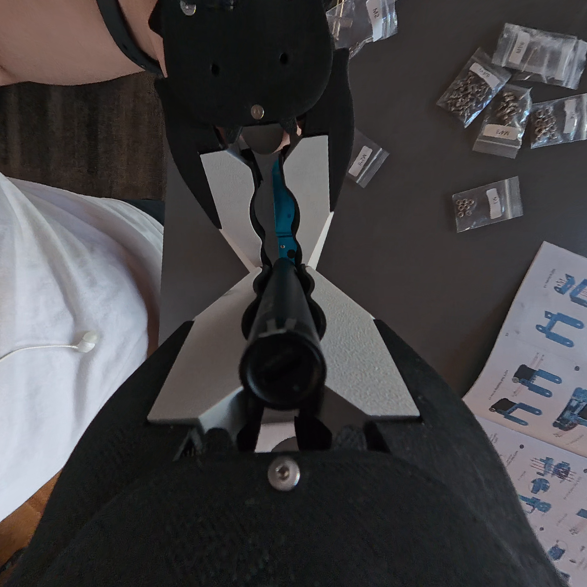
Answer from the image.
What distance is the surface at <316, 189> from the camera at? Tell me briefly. The surface at <316, 189> sits about 5.7 inches away.
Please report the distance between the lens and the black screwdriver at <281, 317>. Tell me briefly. It's roughly 2.9 inches from the lens.
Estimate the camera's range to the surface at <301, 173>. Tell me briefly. Depth: 5.5 inches.
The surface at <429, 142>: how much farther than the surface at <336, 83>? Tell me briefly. It's 5.6 inches deeper.
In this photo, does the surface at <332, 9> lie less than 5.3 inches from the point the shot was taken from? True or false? false
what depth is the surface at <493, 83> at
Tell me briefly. Close to 9.9 inches.
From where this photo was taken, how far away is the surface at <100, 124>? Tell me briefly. 48.2 inches or so.
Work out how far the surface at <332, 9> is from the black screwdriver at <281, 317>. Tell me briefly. The distance is about 12.4 inches.
